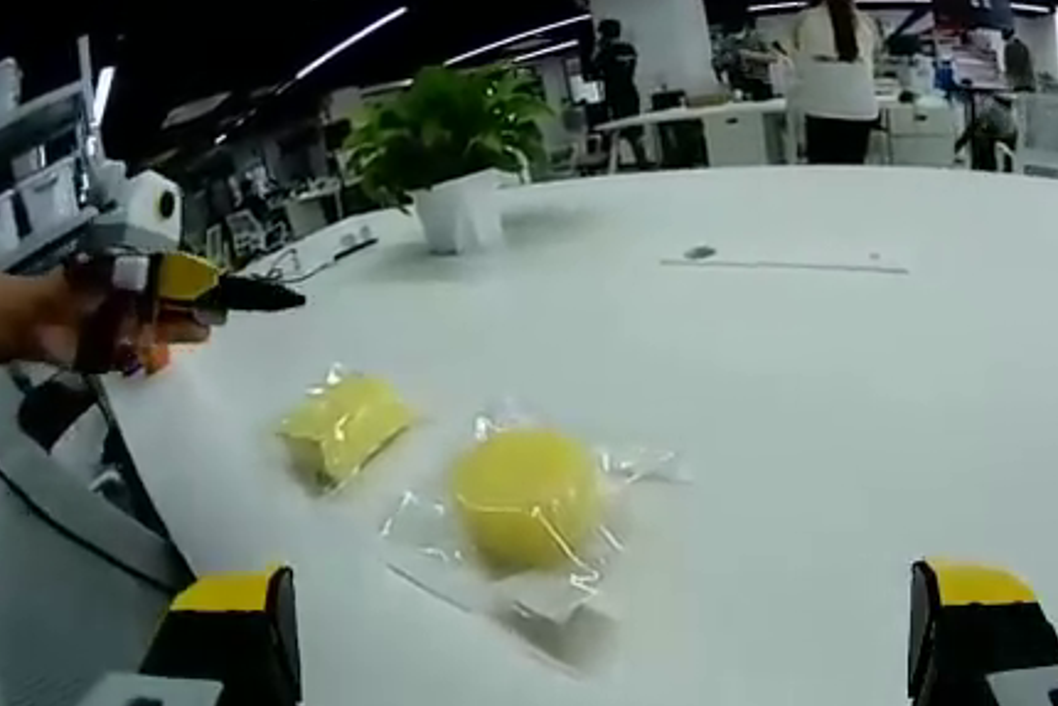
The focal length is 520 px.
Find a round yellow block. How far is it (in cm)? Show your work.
Position in the image: (527, 488)
Edge pixels: (461, 511), (599, 488)
Span in pixels = sqrt((599 - 461)^2 + (511 - 488)^2) = 140 px
True span: about 7.3 cm
Distance from the camera = focal length * true span / span in pixels = 520 * 7.3 / 140 = 27.1 cm
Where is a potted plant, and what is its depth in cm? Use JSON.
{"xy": [434, 146], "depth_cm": 76.4}
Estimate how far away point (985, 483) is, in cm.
22.9
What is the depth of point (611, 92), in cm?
492.5
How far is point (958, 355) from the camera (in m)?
0.35
